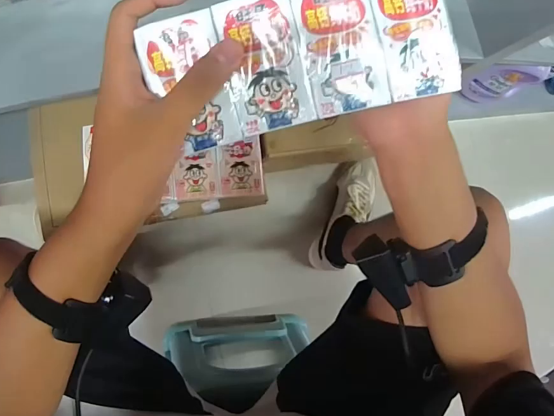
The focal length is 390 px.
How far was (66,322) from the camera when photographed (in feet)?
0.788

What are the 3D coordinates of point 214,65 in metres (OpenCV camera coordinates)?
(-0.036, -0.080, 0.207)

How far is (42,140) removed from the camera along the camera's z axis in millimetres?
440

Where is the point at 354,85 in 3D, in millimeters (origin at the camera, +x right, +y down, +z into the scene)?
(49, -76, 233)

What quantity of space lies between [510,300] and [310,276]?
683 mm

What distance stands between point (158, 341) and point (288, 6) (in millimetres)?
839

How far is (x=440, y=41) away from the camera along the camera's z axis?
219 millimetres

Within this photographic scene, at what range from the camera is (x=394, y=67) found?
226 mm

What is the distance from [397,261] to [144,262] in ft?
2.209

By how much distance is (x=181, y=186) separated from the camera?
0.401m

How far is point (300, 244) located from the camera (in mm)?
912

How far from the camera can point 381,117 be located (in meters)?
0.269

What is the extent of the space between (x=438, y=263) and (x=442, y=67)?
0.154 metres

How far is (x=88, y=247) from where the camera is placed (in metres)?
0.221

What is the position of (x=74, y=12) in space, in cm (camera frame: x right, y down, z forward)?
(-21.7, -20.2, 33.4)

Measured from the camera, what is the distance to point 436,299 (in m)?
0.315
